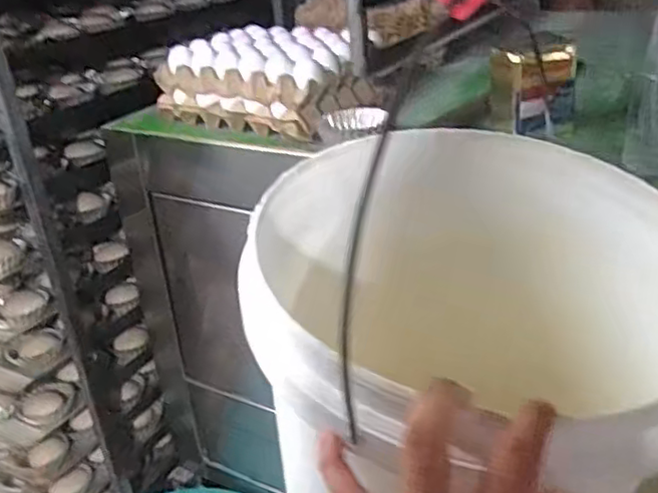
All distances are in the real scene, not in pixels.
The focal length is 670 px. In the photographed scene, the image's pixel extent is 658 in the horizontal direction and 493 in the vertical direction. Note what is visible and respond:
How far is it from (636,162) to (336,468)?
567mm

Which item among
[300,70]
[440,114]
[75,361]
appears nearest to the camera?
[300,70]

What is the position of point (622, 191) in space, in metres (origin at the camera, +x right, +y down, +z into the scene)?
(0.223, -0.042, 0.507)

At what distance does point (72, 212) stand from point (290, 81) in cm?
50.5

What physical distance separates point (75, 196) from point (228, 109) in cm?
38.2

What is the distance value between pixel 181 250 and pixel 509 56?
0.652 m

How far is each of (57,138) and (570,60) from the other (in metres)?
0.793

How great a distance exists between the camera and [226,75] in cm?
93.7

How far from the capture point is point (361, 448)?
370 mm

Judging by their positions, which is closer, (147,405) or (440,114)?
(440,114)

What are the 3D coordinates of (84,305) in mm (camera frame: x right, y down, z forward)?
(-425, 102, 1159)

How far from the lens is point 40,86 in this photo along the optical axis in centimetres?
114.1

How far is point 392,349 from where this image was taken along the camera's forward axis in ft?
2.409

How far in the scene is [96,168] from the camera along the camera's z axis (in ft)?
3.828

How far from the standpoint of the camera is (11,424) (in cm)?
116.3

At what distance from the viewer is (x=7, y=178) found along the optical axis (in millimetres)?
1001

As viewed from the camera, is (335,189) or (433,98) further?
(433,98)

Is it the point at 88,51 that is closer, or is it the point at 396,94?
the point at 396,94

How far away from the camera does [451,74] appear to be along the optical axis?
1124mm

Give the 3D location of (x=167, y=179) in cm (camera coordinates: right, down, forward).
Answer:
(-27.0, -11.1, 111.2)

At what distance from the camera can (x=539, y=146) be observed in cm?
53.6

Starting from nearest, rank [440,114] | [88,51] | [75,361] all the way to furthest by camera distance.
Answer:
[440,114]
[75,361]
[88,51]

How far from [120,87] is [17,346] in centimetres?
47.5
